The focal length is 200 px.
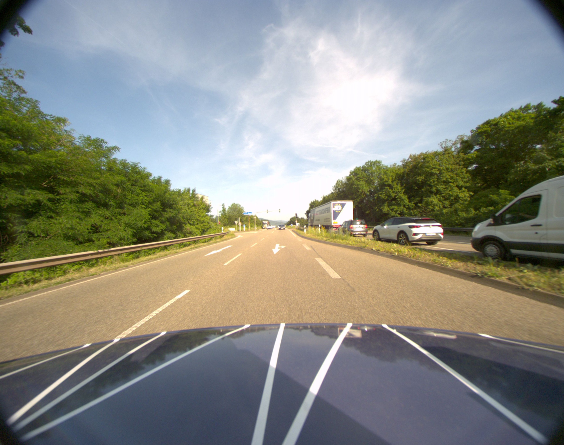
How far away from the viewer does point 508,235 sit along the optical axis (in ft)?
18.8

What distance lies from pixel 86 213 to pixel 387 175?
4678cm

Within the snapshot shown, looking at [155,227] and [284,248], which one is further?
[155,227]

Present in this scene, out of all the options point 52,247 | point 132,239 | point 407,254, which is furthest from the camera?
point 132,239

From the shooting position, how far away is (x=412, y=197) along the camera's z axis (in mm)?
37253

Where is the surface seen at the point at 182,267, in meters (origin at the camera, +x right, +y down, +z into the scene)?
(-4.18, 1.76, 8.23)

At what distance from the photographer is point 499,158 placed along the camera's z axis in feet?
104

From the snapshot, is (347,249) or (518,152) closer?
(347,249)

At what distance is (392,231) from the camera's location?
1180 cm

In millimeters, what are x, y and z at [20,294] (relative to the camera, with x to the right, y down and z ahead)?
(-6710, 1797, 5070)

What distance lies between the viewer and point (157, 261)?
9.90 metres

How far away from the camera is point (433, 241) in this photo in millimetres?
9980

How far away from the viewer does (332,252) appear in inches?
423

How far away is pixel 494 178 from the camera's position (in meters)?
32.9

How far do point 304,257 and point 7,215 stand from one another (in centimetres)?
1399

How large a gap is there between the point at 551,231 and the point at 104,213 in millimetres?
18624

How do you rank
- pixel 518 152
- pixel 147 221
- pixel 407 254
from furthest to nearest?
pixel 518 152, pixel 147 221, pixel 407 254

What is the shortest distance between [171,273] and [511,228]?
10903 mm

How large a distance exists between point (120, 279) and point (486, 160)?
46.0m

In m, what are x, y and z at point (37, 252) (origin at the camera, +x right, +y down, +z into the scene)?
(-10.37, 1.15, 8.36)

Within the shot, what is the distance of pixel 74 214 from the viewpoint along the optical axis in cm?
1110

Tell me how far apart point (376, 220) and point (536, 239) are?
43.6m

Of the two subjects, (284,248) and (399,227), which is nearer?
(399,227)
